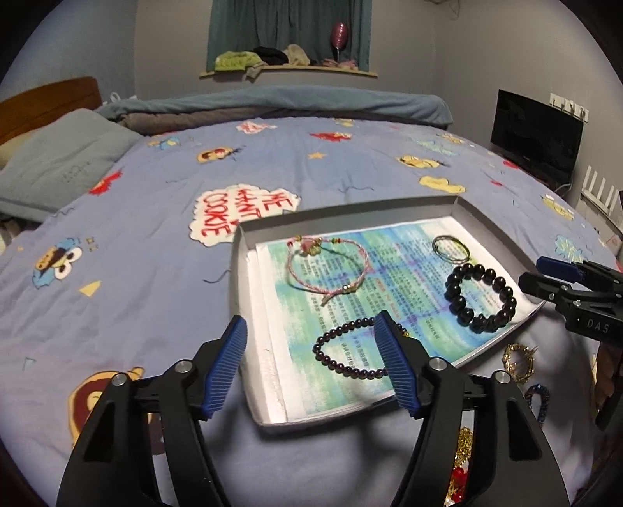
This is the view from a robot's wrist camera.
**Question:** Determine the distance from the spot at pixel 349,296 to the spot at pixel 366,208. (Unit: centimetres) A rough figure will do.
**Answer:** 11

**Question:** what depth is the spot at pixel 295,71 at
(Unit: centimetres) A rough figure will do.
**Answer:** 166

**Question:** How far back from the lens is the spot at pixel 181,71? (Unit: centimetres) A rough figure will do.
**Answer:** 138

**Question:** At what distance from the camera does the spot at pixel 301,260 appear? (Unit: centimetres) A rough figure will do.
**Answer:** 24

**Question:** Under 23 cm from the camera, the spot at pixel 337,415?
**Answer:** Yes

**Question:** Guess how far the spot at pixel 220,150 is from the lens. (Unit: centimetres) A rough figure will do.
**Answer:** 54

